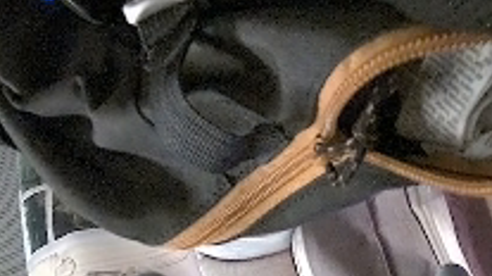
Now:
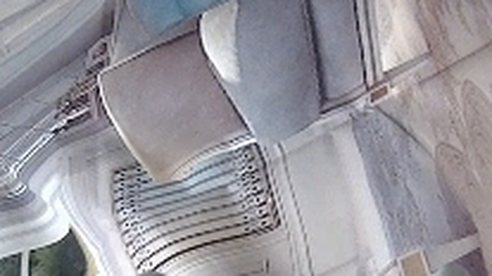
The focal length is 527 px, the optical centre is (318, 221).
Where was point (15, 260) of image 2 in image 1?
hidden
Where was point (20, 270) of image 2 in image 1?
hidden
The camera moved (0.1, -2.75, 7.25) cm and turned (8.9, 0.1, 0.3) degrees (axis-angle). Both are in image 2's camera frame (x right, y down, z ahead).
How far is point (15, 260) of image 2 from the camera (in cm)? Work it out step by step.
In image 1: hidden, so can't triangulate
Estimated depth ≈ 75.0 cm
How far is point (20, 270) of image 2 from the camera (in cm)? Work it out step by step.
In image 1: hidden, so can't triangulate
Estimated depth ≈ 74.0 cm
